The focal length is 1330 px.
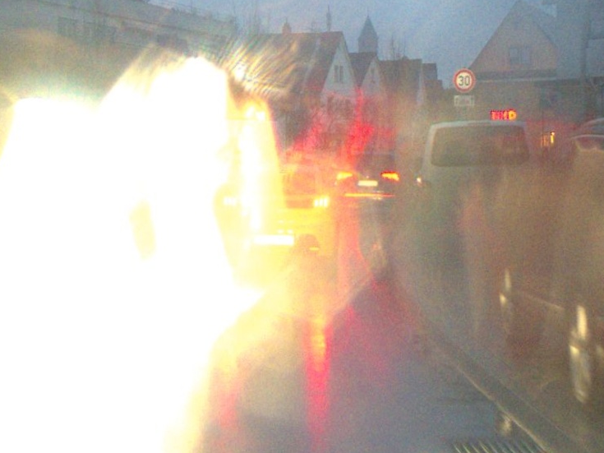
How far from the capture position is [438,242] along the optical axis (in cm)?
1947

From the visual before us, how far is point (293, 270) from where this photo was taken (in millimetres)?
17520

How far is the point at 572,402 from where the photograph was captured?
27.5ft

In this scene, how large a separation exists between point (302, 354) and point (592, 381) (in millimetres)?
9487

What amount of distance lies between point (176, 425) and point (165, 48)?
7225 cm

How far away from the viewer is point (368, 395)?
8.69 m

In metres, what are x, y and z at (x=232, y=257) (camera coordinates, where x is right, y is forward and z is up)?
(-0.92, 17.53, -0.39)

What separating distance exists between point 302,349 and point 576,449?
10.4m

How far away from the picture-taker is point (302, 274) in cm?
1756

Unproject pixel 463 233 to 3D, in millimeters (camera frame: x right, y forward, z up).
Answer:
(2361, 19455, -99)

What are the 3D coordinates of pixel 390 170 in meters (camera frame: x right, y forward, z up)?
(2.26, 33.86, 1.36)

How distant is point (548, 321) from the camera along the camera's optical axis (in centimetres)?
1073

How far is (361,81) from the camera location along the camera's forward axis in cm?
3569

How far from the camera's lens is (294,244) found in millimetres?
17500

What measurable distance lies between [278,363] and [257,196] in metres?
2.13

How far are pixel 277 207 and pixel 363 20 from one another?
61.0 feet

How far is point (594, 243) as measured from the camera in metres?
7.80

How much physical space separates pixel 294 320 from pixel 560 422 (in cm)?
977

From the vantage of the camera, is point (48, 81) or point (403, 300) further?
point (48, 81)
